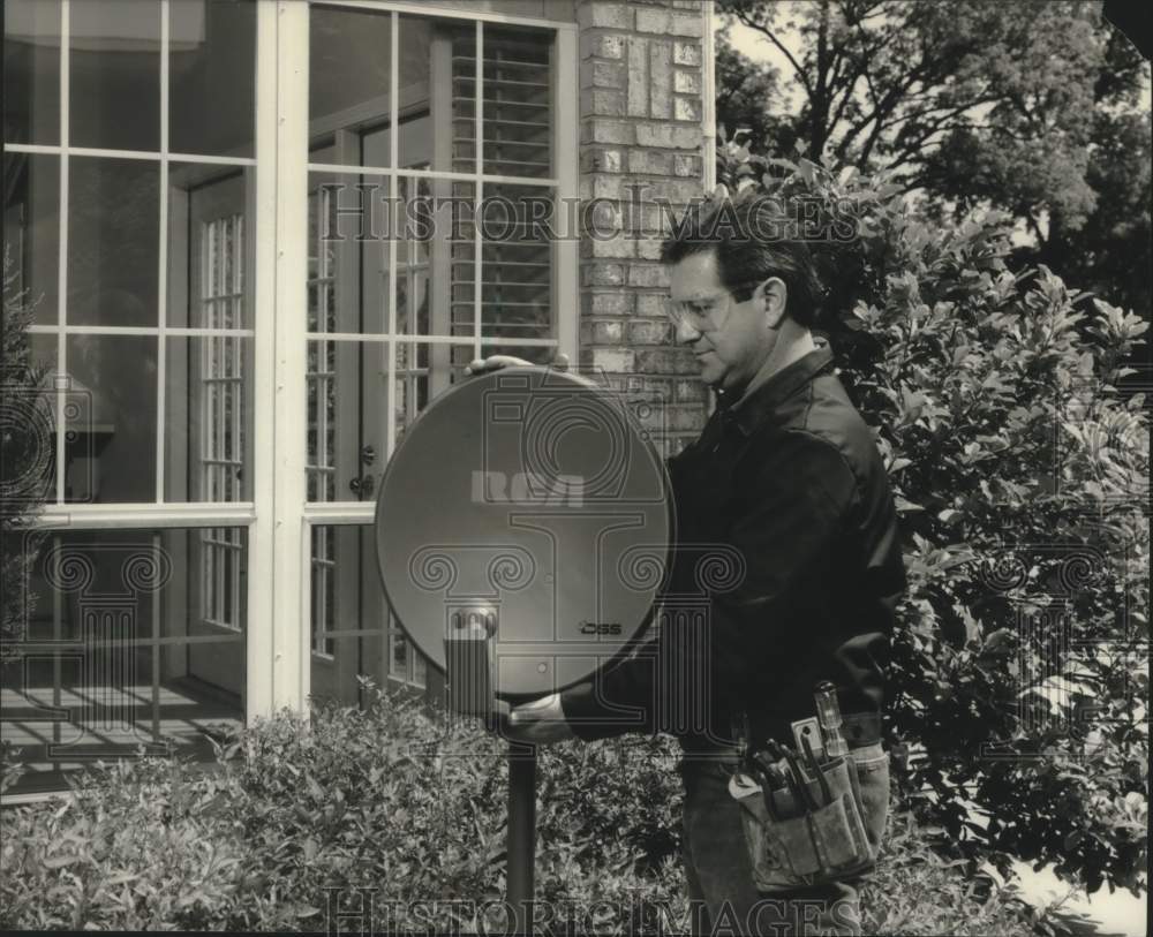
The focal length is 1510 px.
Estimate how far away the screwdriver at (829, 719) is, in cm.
259.6
